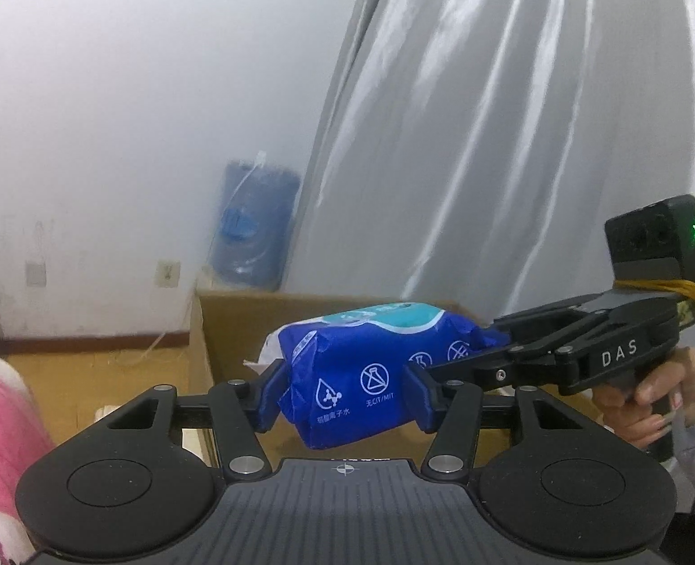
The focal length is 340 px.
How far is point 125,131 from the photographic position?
70.1 centimetres

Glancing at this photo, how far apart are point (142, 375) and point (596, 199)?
119.5cm

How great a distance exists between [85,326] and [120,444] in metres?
1.063

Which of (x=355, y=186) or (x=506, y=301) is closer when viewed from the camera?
(x=506, y=301)

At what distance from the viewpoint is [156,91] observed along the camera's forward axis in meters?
0.704

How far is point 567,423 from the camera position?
0.074m

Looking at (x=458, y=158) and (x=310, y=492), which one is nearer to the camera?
(x=310, y=492)

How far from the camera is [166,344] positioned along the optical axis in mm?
1008

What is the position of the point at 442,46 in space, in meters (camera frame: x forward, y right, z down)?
(0.497, 0.172, -0.433)

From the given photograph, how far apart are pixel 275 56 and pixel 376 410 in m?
1.031

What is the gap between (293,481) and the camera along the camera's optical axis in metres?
0.061

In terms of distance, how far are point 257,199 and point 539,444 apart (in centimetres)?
90.9

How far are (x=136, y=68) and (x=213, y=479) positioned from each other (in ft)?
3.280

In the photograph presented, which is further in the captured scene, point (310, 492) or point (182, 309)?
point (182, 309)

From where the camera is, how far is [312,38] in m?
0.857

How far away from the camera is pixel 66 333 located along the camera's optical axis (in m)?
0.778

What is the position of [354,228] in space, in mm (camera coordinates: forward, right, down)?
(728, 14, -116)

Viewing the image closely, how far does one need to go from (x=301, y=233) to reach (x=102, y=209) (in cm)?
57.3

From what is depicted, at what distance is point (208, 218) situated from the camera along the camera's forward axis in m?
0.929

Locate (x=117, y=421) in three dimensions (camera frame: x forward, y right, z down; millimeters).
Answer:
(74, -65, 38)

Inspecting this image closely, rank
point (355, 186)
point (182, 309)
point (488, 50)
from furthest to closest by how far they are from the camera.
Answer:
point (182, 309) → point (355, 186) → point (488, 50)

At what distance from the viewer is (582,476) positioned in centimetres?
5.2

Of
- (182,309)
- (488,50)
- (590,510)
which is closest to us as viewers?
(590,510)
